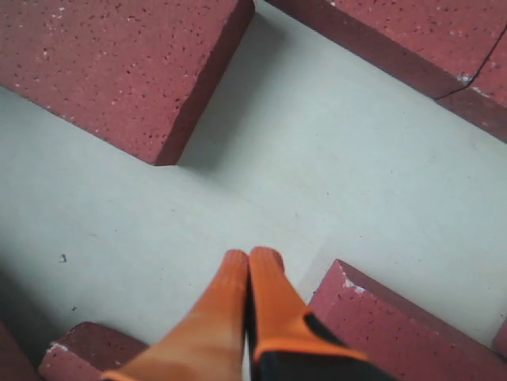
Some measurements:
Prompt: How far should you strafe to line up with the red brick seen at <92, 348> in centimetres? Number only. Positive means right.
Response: -9.7

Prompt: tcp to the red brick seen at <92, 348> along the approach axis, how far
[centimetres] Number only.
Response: 9.0

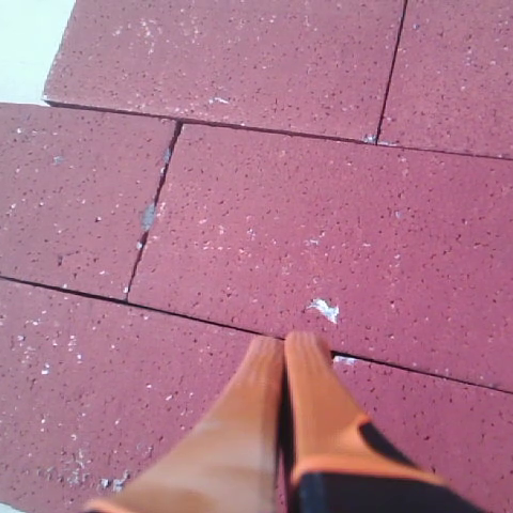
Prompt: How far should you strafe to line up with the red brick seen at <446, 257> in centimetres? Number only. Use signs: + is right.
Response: 8.4

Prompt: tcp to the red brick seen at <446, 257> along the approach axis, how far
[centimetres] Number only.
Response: 15.2

